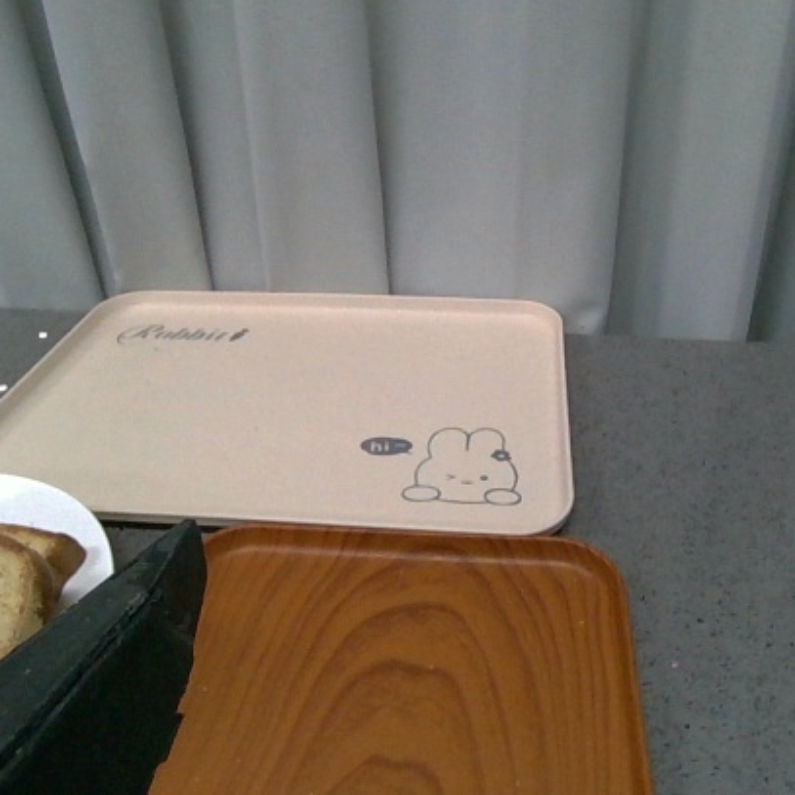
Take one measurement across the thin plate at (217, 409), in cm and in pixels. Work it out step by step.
Actual size: about 38.2 cm
Opposite edges: (3, 400), (565, 419)
Apparent size = sqrt((565 - 3)^2 + (419 - 400)^2) = 562 px
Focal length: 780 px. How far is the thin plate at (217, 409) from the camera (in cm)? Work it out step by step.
Depth = focal length * actual size / apparent size = 780 * 38.2 / 562 = 53.0 cm
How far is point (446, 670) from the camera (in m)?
0.35
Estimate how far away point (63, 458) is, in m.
0.49
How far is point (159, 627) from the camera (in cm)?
8.6
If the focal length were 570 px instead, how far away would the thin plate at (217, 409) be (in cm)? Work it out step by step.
Depth = focal length * actual size / apparent size = 570 * 38.2 / 562 = 38.7 cm
